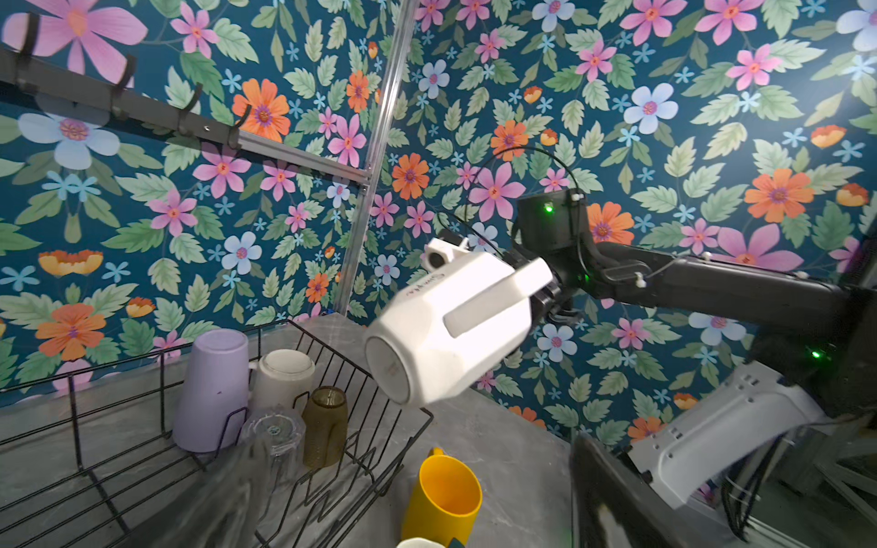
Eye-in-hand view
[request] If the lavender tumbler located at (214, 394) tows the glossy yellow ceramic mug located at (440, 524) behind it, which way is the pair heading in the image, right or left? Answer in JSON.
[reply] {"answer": "left"}
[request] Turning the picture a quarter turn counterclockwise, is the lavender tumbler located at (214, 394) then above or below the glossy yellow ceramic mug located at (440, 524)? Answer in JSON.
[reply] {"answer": "below"}
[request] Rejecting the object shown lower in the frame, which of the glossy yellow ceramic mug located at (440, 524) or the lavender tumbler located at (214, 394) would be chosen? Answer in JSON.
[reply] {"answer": "the lavender tumbler"}
